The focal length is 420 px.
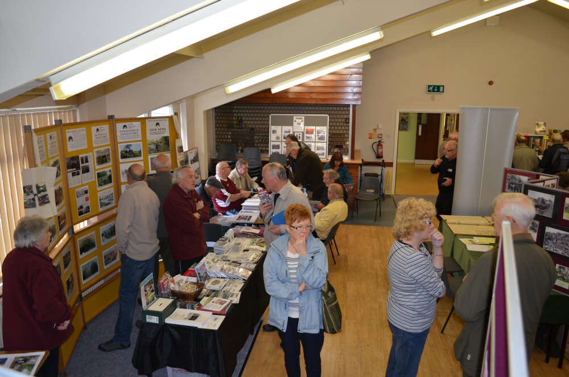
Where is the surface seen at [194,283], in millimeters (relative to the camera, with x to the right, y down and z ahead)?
(-828, 875, 3861)

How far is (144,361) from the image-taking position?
347 centimetres

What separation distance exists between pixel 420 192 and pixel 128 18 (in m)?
11.5

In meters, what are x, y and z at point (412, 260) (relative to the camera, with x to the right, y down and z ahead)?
(0.91, 0.51, 2.98)

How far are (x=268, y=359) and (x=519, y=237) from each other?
2745 millimetres

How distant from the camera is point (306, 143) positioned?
11.6 metres

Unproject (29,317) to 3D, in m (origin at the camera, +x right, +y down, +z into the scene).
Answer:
(-1.90, 0.96, 3.11)

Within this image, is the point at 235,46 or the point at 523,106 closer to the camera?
the point at 235,46

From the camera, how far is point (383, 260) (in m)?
7.21

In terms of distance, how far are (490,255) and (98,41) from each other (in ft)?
8.75

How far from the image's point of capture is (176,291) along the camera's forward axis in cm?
371

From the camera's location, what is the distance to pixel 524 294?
275 centimetres

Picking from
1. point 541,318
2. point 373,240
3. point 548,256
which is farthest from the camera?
point 373,240

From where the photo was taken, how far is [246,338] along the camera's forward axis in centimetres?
404

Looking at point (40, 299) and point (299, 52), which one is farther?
point (299, 52)

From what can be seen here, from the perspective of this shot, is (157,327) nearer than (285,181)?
Yes

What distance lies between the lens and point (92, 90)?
5555mm

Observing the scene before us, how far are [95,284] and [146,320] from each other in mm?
2287

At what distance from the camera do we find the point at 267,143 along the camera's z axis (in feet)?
40.0

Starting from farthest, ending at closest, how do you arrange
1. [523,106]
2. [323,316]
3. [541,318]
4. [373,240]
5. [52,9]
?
[523,106]
[373,240]
[541,318]
[323,316]
[52,9]

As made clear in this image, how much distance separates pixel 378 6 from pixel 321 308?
3552 mm

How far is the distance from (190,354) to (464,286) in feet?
7.17

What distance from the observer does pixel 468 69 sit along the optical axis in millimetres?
11992
